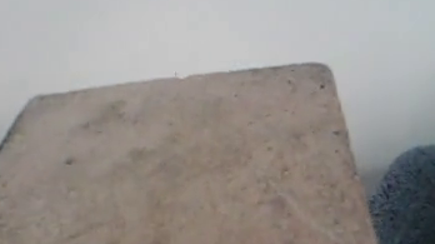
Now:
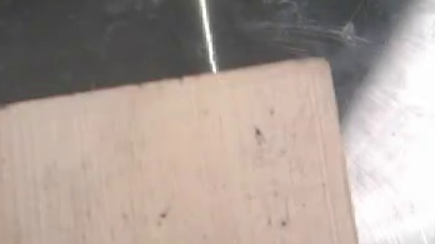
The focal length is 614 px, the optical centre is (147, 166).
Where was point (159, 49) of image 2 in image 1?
out of view
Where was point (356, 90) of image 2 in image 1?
out of view
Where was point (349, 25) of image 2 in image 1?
out of view
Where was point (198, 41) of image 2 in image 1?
out of view
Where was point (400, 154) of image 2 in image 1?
out of view
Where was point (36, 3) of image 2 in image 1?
out of view
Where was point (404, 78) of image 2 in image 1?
out of view
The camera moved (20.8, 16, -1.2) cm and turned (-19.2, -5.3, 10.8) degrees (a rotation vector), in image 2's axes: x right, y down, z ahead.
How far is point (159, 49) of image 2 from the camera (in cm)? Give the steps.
Same point in image 1: out of view, so can't triangulate
Estimated depth: about 19.5 cm
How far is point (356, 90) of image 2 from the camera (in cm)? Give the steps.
Same point in image 1: out of view, so can't triangulate
Estimated depth: about 19.0 cm
